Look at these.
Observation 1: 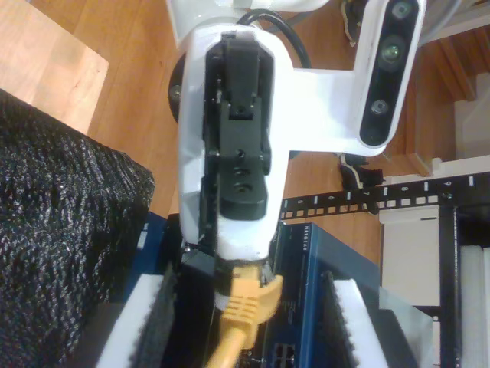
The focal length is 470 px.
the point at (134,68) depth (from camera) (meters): 1.8
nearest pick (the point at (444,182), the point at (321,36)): point at (444,182)
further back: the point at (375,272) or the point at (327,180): point at (327,180)
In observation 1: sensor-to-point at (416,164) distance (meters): 3.1
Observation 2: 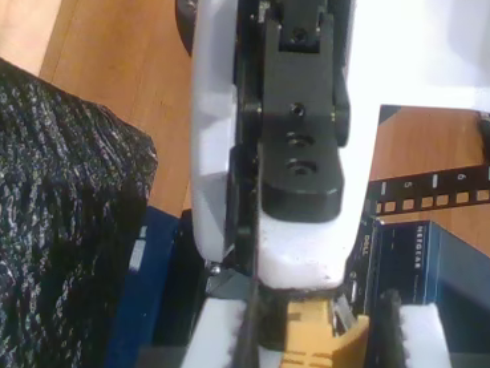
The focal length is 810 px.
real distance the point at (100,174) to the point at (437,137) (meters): 2.2
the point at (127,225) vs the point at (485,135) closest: point at (127,225)
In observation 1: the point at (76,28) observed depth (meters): 1.6
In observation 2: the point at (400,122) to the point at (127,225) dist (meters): 2.0
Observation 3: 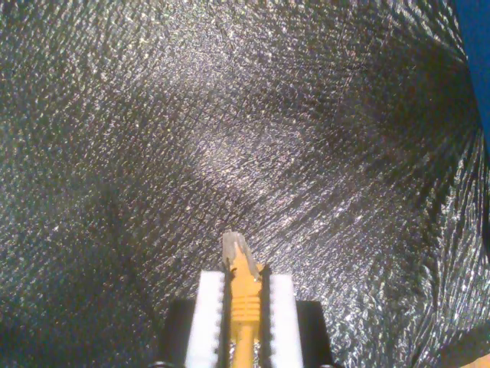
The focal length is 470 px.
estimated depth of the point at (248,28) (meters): 0.4
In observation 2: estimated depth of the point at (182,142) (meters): 1.9
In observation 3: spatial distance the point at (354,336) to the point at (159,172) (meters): 0.2
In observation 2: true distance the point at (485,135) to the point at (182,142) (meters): 1.5
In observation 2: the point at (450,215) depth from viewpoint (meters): 2.6
